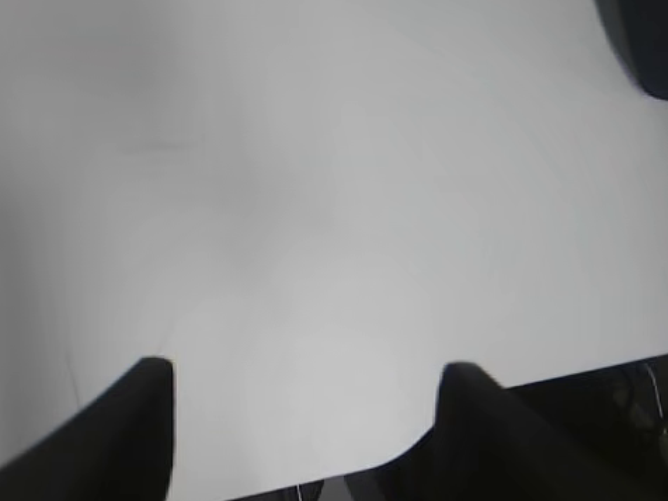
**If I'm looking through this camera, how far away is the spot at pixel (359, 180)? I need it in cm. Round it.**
36 centimeters

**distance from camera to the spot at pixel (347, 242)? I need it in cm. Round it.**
36 centimeters

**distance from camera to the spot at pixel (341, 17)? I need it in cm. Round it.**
35 centimeters

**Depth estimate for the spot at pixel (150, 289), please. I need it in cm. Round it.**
35 centimeters

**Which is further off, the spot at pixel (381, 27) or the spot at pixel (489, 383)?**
the spot at pixel (381, 27)

